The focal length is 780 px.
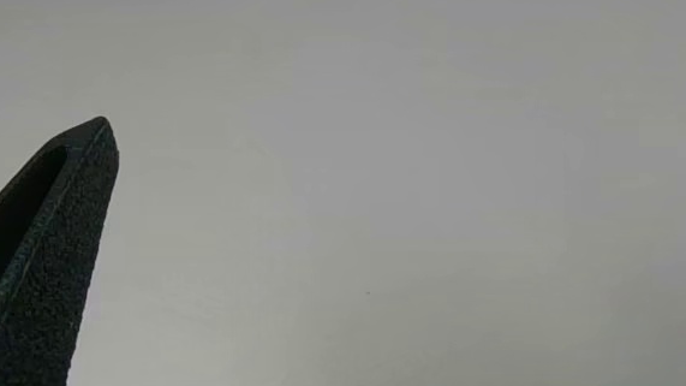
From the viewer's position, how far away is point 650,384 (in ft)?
0.755

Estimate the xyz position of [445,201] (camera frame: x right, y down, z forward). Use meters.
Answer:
(0.039, 0.003, 0.291)

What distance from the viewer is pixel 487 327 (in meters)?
0.250

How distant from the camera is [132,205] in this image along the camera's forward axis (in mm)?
309

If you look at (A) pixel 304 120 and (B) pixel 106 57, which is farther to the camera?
(B) pixel 106 57

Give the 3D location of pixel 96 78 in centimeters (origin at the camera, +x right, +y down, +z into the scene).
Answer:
(-11.8, -5.5, 37.4)

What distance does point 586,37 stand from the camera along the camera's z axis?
1.168 feet

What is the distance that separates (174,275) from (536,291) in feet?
0.415

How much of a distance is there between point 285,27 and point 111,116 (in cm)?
9.7

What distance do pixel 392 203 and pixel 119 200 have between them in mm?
109

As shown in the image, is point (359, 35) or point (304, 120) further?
point (359, 35)

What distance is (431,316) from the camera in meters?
0.256

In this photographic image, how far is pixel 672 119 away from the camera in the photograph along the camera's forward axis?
1.014 ft

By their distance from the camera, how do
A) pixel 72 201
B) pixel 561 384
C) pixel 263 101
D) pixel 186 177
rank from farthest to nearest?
pixel 263 101, pixel 186 177, pixel 561 384, pixel 72 201

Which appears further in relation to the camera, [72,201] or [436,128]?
[436,128]

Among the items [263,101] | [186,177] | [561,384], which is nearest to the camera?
[561,384]

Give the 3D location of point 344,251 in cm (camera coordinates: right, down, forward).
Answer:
(0.1, 2.1, 27.9)

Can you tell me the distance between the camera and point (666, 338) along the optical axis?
24.0cm

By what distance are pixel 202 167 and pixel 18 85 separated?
4.84 inches

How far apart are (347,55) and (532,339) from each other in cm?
17.3

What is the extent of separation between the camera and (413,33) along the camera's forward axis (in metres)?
0.372

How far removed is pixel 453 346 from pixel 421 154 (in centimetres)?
9.1

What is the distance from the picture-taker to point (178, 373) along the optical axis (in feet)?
0.825
